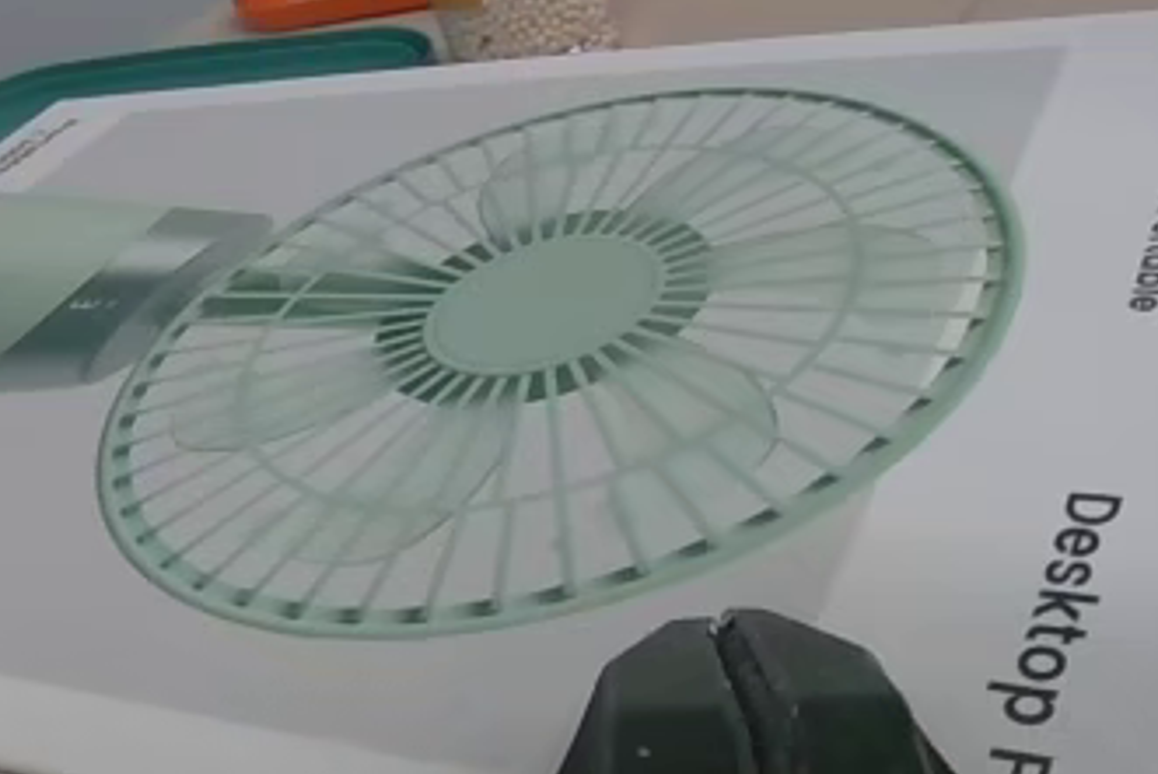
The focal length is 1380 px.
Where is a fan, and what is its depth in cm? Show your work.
Location: (606, 341)
Opposite edges: (105, 515), (1007, 214)
Size in pixels = √((1007 − 105)² + (515 − 214)²) = 951 px
Actual size ≈ 10.9 cm
Depth = focal length × actual size ÷ size in pixels = 1380 × 10.9 ÷ 951 = 15.8 cm
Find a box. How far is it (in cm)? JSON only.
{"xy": [974, 351], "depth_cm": 14.1}
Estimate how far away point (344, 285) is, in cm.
18.8
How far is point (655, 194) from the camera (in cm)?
18.4
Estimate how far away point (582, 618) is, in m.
0.127
